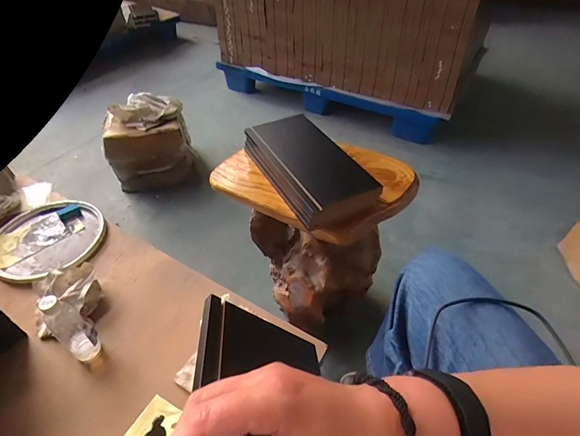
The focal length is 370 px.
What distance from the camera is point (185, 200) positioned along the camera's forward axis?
4.608 ft

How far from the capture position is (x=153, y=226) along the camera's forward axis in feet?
4.564

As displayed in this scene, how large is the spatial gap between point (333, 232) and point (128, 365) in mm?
528

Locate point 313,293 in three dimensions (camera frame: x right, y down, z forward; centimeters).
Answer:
(5.4, 17.4, 85.4)

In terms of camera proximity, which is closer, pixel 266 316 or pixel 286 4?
pixel 266 316

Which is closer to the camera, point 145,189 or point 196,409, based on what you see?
point 196,409

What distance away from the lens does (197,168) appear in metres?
1.534

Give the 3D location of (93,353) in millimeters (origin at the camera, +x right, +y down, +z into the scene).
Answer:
(-434, 298, 811)

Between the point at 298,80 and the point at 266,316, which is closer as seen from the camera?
the point at 266,316

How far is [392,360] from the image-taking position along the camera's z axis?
0.591 metres

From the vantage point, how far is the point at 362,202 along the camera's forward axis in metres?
0.647

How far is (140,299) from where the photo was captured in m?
0.915

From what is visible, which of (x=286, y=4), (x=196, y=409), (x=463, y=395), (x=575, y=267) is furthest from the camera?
(x=286, y=4)

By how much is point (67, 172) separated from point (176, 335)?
1.117 m

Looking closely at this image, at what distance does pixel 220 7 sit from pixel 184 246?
49.92 inches

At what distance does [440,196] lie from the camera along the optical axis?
143.7cm

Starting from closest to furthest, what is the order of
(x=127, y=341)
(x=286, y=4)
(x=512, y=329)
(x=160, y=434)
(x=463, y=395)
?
(x=463, y=395) < (x=512, y=329) < (x=160, y=434) < (x=127, y=341) < (x=286, y=4)

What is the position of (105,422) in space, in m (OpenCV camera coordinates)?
(-0.360, 0.398, 0.715)

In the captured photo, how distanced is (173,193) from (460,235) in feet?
3.539

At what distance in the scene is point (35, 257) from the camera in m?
1.014

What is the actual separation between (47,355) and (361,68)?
5.376 ft

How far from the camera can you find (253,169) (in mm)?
817

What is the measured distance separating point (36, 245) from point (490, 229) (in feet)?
4.956
